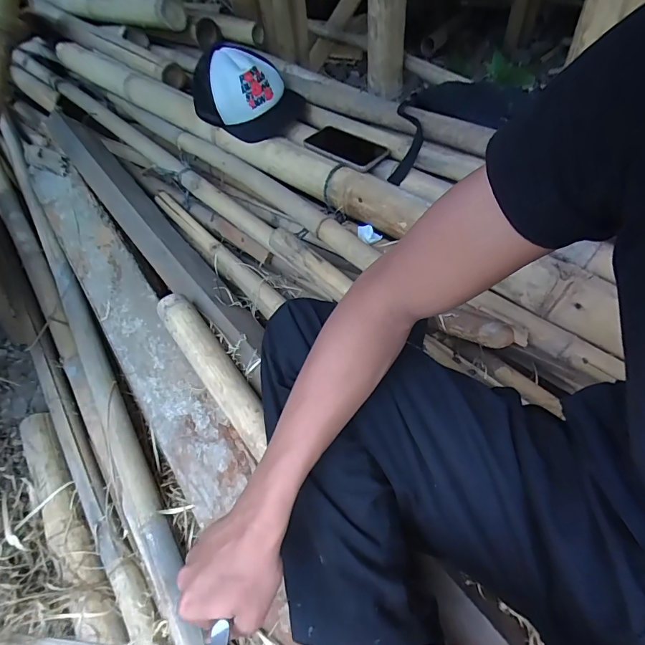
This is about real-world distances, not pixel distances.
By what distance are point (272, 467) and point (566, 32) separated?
2.40 metres

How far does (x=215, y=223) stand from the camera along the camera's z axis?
2.836 ft

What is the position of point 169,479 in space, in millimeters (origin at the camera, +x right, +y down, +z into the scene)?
(-232, 239, 610)

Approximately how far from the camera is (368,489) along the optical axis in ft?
1.30

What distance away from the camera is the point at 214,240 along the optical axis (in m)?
0.80

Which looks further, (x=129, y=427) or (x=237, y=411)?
(x=129, y=427)

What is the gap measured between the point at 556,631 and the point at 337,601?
0.19 metres

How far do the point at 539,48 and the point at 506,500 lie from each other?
2.19 meters

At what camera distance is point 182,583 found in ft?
1.13

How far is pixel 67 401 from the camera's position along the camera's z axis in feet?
2.22

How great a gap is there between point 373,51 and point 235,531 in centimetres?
97.1

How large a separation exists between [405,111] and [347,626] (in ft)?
2.37

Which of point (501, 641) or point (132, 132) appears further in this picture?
point (132, 132)

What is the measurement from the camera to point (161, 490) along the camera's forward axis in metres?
0.58

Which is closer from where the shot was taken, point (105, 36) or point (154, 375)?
point (154, 375)

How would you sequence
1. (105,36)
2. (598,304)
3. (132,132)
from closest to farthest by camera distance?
1. (598,304)
2. (132,132)
3. (105,36)

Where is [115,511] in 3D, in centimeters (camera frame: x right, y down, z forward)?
(-30.1, 27.4, 58.3)

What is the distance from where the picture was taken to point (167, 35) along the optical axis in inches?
43.26

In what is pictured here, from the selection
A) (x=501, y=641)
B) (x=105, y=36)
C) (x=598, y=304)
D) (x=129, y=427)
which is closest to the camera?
(x=501, y=641)

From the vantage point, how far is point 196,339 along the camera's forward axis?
590 mm

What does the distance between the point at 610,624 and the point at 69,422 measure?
726 mm

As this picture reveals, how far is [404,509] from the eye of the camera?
420mm

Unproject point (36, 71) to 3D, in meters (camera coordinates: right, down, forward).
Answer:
(-0.897, -0.789, 1.262)
